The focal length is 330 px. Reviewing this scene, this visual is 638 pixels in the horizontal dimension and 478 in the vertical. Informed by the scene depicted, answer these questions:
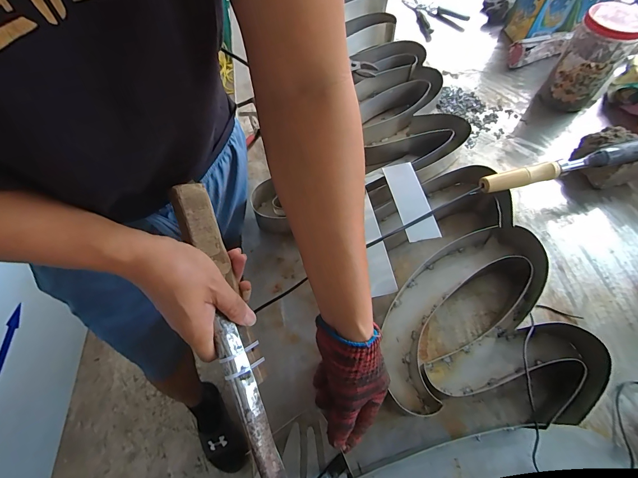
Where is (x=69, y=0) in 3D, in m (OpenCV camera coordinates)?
(-0.128, -0.122, 0.168)

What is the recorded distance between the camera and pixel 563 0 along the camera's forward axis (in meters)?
0.73

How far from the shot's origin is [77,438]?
107.2 centimetres

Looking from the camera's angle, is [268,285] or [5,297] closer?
[268,285]

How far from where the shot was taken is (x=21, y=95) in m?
0.19

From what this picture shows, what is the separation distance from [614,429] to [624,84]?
0.70 metres

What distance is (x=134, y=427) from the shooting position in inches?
42.42

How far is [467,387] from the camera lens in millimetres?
439

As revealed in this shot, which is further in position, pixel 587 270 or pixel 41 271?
pixel 587 270

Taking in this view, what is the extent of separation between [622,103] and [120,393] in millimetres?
1628

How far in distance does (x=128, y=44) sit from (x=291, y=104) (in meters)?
0.12

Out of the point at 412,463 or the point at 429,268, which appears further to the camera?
the point at 429,268

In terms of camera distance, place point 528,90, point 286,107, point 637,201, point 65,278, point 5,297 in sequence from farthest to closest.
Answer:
point 5,297 → point 528,90 → point 637,201 → point 65,278 → point 286,107

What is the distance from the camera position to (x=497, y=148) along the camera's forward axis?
0.66m

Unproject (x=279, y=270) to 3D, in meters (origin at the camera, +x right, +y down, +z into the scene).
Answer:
(-0.064, 0.051, 0.530)

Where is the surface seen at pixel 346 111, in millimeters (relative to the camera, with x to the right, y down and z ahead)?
(23, -108, 277)

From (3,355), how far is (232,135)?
103.3 centimetres

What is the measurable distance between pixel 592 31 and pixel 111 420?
5.326 ft

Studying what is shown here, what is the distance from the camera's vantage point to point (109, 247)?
0.28 meters

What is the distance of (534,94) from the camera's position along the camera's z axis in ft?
2.43

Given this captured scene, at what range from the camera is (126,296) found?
49.0 cm

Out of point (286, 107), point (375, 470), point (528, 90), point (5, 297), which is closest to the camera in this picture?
point (286, 107)

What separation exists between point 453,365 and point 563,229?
326 mm
